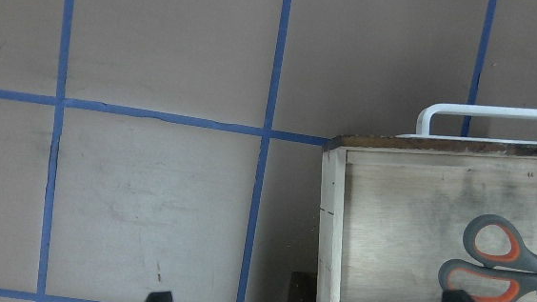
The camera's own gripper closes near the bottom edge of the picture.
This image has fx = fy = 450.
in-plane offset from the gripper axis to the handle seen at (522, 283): Right: 19 centimeters, down: 9 centimeters.
